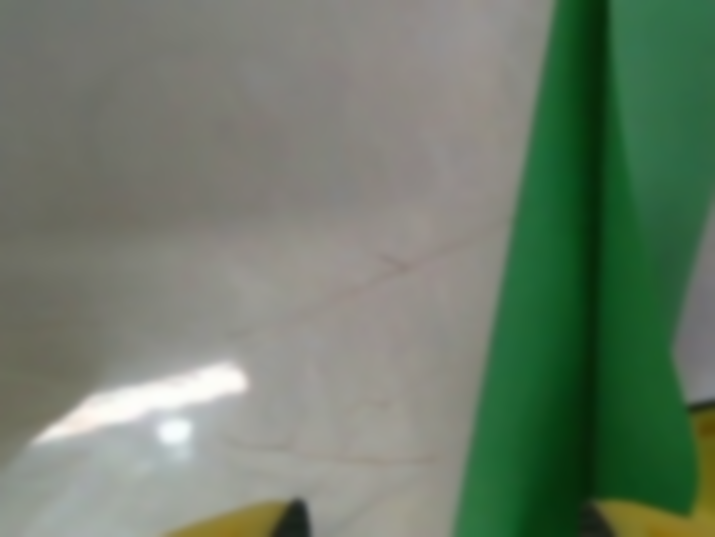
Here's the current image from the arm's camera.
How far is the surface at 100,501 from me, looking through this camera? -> around 0.112 metres
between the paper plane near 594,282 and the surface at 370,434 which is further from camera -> the paper plane near 594,282
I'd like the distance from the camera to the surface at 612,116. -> around 0.163 metres
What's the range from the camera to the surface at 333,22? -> around 0.114 metres
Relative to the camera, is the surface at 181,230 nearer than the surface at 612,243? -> yes
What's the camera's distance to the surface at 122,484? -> around 0.113 metres
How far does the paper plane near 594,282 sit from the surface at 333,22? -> around 0.110 metres
